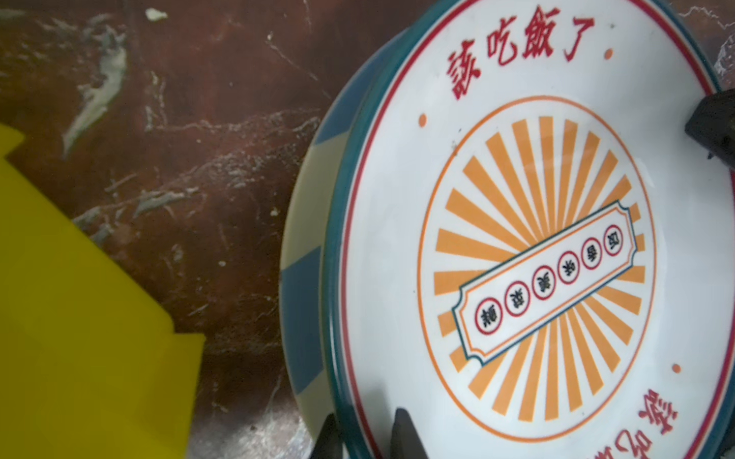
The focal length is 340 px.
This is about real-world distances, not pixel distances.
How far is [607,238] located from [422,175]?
0.327 ft

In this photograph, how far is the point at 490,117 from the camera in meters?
0.125

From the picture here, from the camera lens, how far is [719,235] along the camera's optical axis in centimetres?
15.8

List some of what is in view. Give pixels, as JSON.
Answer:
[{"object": "blue-white striped plate", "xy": [301, 285]}]

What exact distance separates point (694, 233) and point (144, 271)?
22.9cm

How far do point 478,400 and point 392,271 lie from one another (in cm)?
6.1

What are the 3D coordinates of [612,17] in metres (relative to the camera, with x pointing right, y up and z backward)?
(0.090, 0.073, -0.127)

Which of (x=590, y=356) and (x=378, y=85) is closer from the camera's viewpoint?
(x=378, y=85)

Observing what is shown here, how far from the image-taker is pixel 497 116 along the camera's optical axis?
0.414ft

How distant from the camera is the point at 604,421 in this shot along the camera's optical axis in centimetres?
14.9

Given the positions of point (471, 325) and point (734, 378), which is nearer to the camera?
point (471, 325)

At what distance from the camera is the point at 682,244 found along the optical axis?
16.1 cm

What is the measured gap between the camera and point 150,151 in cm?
10.8

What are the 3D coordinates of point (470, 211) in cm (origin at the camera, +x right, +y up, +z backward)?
(3.8, 0.6, -12.7)

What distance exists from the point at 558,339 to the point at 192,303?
0.469 feet

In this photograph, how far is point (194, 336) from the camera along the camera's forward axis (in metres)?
0.112

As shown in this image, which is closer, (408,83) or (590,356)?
(408,83)

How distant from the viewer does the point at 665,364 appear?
6.24 inches
